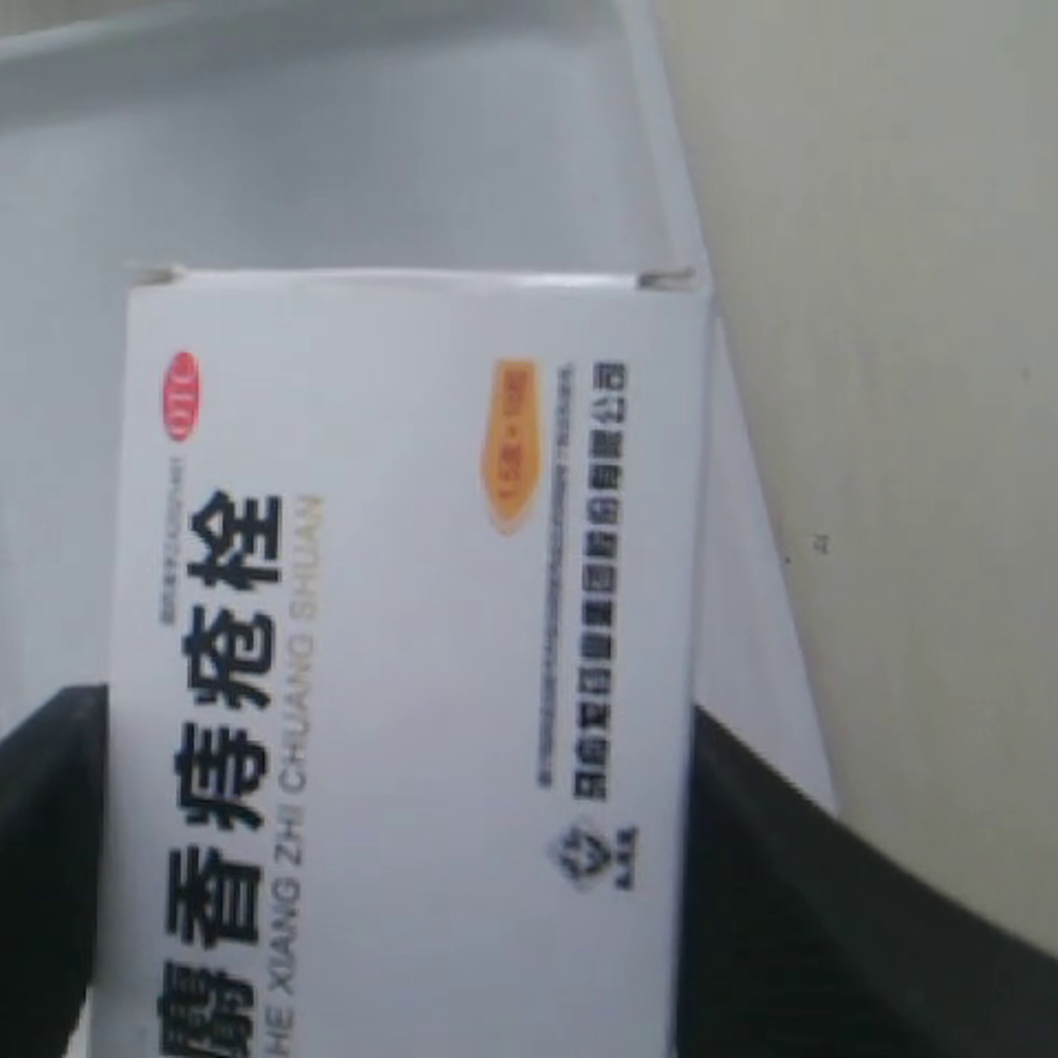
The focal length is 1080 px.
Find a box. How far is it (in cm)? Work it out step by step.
Location: (402, 651)
Edges: (113, 653), (688, 682)
Apparent size = √((688 − 113)² + (682 − 653)²) = 576 px
True size ≈ 5.7 cm
Distance from the camera = focal length × true size / apparent size = 1080 × 5.7 / 576 = 10.7 cm
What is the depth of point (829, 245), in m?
0.260
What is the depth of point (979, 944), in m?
0.073
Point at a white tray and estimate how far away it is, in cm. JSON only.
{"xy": [214, 133], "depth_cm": 27.5}
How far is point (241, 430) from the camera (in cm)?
11.1
